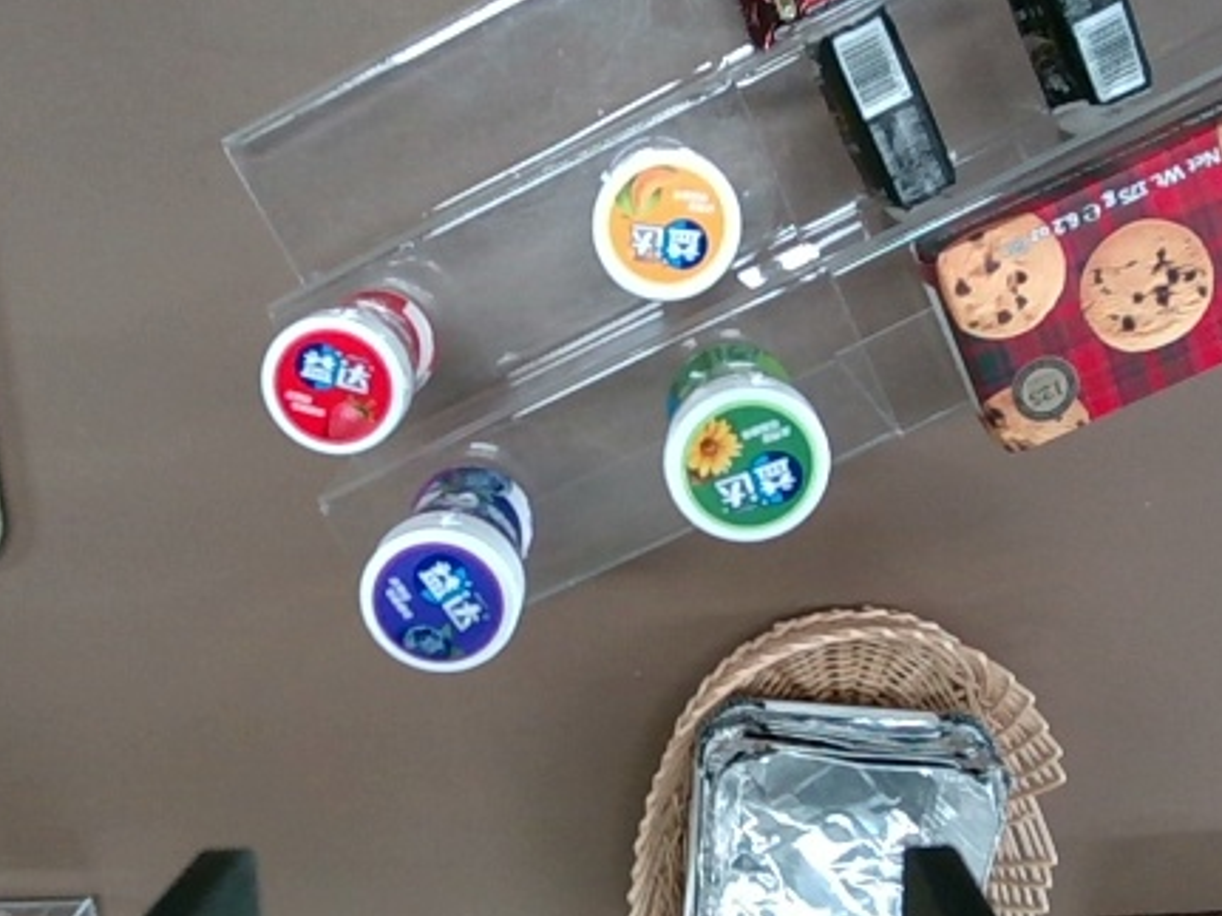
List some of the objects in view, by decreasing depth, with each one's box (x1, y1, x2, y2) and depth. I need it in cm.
clear plastic bin: [320, 241, 955, 601]; 55.6 cm
small black box: [817, 11, 955, 210]; 40.2 cm

